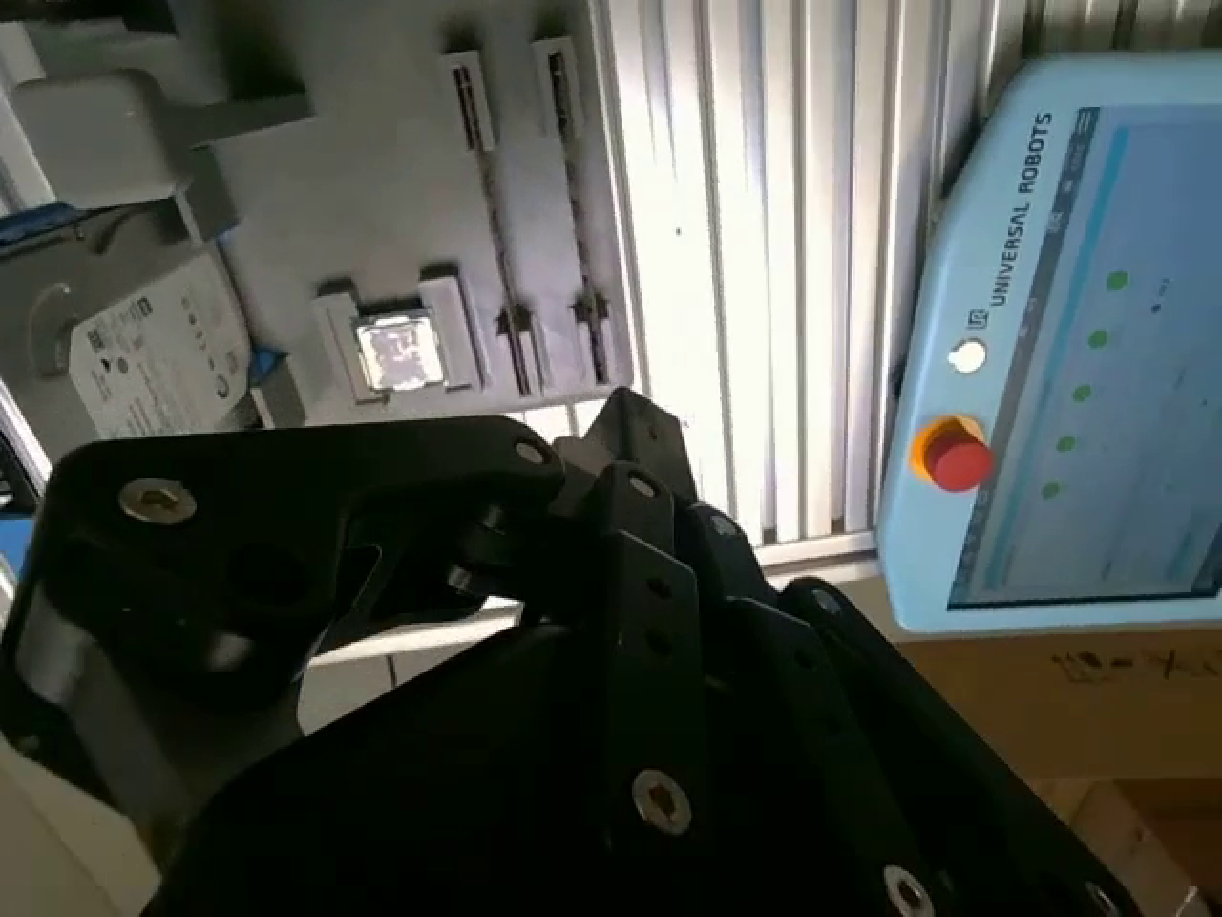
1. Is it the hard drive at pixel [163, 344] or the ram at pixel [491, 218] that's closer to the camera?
hard drive
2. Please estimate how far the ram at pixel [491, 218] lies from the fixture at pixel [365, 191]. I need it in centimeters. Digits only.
5.4
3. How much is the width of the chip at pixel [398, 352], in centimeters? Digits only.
3.6
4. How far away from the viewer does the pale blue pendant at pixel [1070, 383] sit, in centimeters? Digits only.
36.4
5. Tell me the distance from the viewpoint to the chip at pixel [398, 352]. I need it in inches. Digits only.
13.5
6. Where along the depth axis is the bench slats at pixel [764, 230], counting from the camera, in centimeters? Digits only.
34.8
